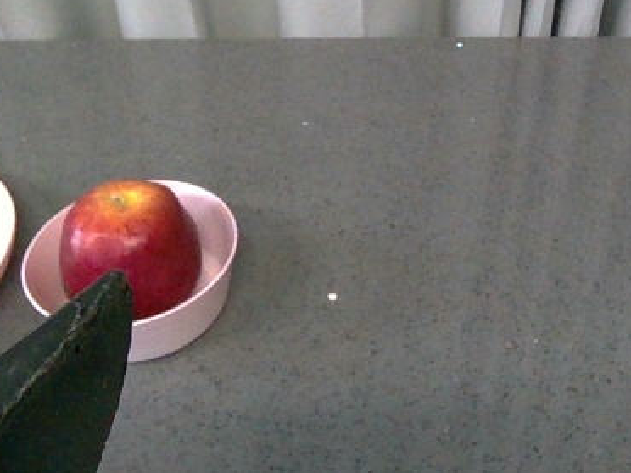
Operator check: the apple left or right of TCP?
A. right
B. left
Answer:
B
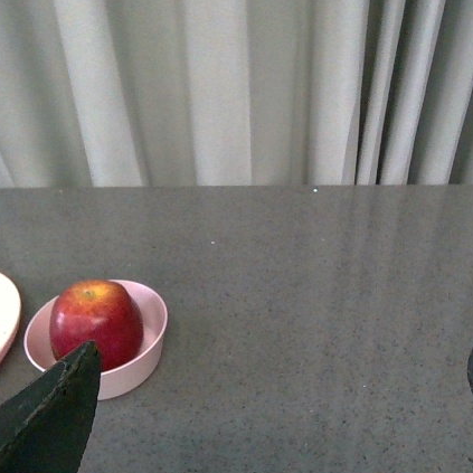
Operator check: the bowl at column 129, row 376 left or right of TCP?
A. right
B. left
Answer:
B
